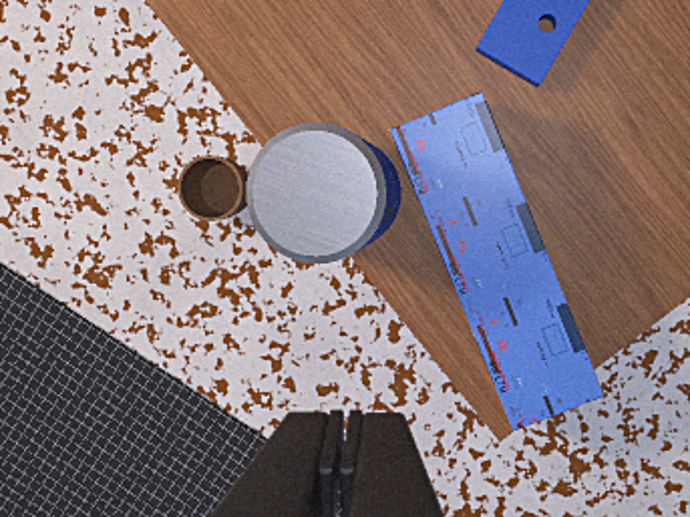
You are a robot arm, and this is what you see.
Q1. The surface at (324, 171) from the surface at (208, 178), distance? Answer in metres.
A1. 0.149

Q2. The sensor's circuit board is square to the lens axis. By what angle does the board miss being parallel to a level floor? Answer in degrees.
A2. 9

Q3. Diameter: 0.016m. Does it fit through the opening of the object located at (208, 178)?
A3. yes

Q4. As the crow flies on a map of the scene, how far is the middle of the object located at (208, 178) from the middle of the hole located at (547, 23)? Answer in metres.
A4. 0.213

